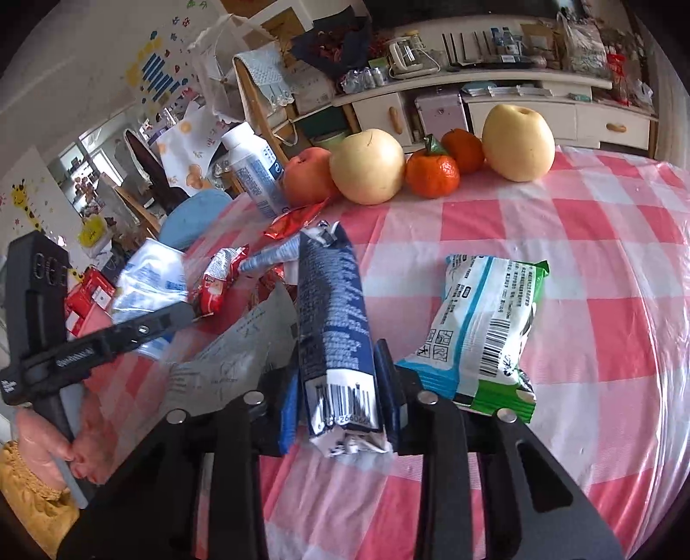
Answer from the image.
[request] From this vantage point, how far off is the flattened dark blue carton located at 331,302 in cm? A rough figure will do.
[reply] About 11 centimetres.
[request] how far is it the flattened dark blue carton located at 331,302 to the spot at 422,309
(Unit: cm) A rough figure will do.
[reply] About 8 centimetres.
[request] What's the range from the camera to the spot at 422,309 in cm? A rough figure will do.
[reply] About 17 centimetres.
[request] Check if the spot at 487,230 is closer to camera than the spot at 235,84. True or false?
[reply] True.
